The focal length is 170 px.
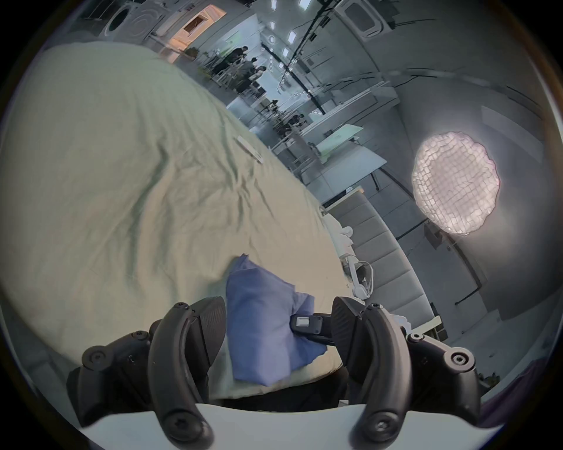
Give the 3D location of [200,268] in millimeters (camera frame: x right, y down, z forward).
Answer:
(-89, 47, 166)

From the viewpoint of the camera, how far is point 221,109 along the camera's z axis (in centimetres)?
64.6

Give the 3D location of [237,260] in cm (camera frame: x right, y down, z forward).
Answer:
(-5.4, 4.3, 19.9)

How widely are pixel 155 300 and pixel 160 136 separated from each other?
0.356 metres

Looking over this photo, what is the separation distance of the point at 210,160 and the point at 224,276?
253 millimetres

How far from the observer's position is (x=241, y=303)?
0.153 meters

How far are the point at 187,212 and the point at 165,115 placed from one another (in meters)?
0.426

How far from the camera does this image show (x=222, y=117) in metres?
0.565

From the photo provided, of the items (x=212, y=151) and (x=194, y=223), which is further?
(x=212, y=151)

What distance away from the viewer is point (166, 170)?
23.0 cm

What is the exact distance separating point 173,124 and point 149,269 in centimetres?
42.5

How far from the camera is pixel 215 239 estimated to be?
0.661ft

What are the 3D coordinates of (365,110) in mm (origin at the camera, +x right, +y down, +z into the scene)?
(2062, -2849, 3132)

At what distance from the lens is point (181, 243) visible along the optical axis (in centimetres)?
17.1

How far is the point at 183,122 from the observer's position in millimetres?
376

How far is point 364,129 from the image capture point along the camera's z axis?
120.53 inches

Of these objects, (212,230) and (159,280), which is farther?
(212,230)

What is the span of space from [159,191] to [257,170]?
0.811 ft

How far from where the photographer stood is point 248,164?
38.5 cm

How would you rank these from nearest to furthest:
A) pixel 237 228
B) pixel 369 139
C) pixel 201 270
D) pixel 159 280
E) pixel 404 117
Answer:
pixel 159 280
pixel 201 270
pixel 237 228
pixel 404 117
pixel 369 139

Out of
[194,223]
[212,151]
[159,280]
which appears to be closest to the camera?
[159,280]

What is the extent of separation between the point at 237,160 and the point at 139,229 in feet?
0.923
